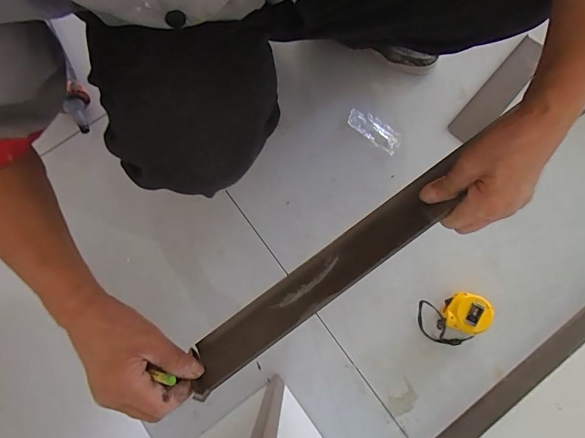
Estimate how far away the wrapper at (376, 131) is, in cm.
66.1
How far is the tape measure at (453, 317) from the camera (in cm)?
57.5
